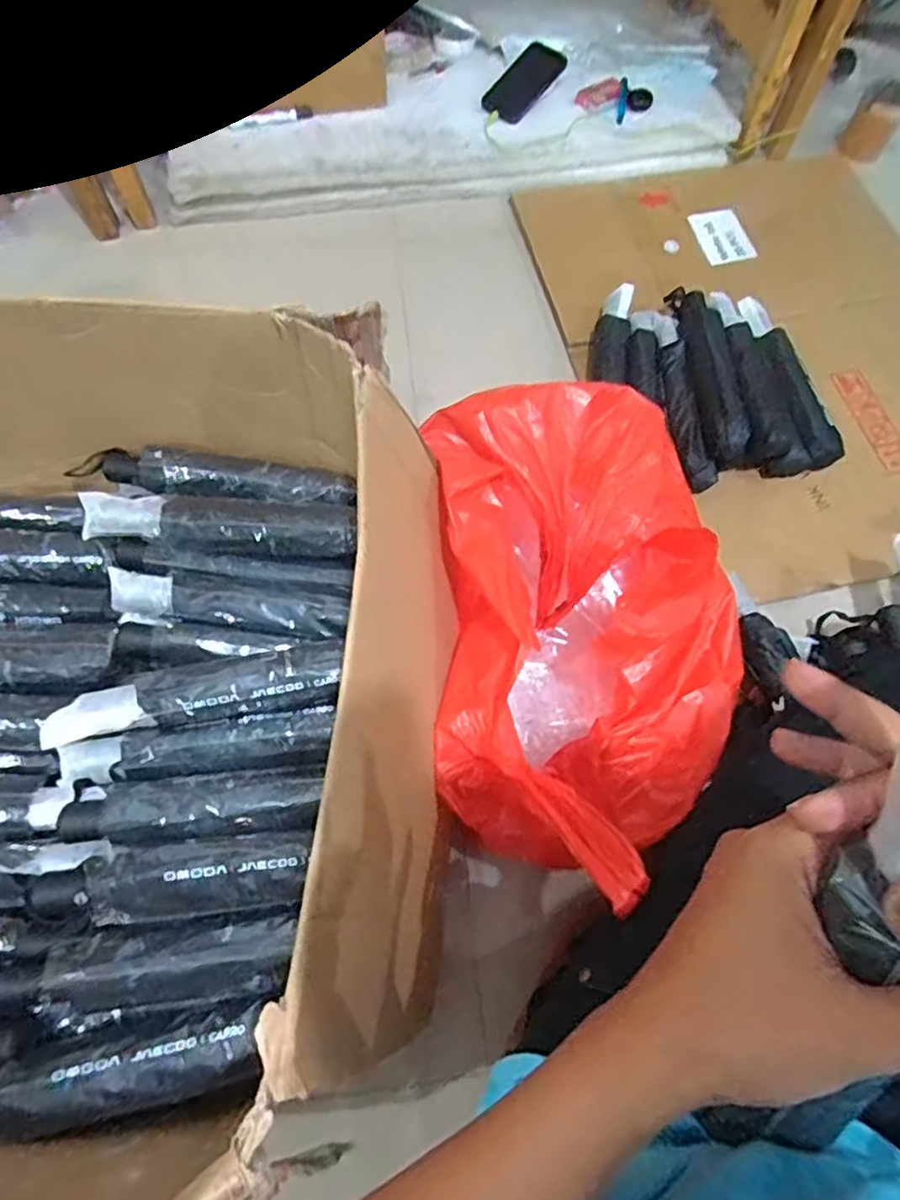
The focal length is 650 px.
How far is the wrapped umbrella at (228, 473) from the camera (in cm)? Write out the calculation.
Edge pixels: (99, 466), (355, 482)
Real size ≈ 28.0 cm
Size in pixels = sqrt((355 - 99)^2 + (482 - 466)^2) = 256 px
Depth = focal length * real size / size in pixels = 650 * 28.0 / 256 = 71.1 cm
